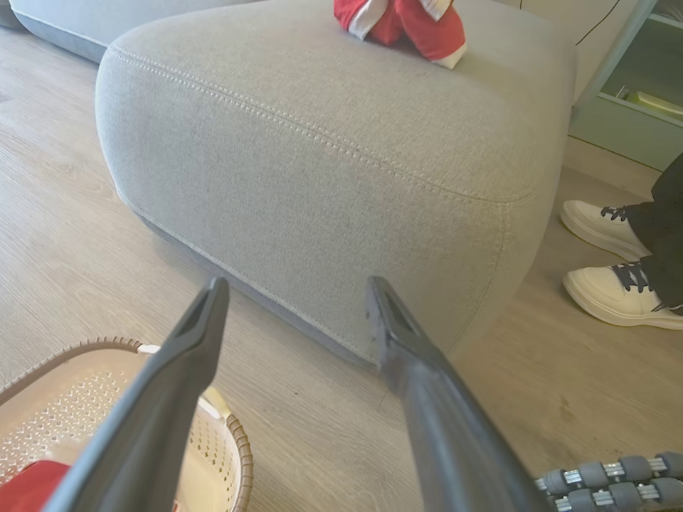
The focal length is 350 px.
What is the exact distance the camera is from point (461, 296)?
0.33 m

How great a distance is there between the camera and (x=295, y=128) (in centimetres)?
31.8

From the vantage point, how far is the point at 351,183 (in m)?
0.31

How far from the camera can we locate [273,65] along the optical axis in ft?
1.15

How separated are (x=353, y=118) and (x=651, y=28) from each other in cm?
153.5

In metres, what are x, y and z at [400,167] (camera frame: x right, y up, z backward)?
(0.049, 0.075, -0.300)

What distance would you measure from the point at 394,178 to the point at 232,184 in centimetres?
17.6

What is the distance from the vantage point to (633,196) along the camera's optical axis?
1.14m

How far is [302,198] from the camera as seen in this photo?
33.3 centimetres

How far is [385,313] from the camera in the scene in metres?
0.09

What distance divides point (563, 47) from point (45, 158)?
3.699 feet

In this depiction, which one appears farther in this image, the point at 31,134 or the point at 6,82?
the point at 6,82

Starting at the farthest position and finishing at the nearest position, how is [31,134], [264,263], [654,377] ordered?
[31,134], [654,377], [264,263]

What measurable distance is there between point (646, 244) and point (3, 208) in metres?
1.35

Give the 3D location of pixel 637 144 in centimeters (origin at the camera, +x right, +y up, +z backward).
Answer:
(106.3, 40.2, -131.1)

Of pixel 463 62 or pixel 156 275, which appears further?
pixel 156 275

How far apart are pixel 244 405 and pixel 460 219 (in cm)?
36.1

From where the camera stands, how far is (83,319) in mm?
490

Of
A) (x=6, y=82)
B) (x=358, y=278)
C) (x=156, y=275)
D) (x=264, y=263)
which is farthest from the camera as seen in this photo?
(x=6, y=82)

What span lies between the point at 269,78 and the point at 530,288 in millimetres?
656

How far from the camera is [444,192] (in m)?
0.29

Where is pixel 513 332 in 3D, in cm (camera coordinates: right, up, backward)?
(30.5, -13.7, -65.8)
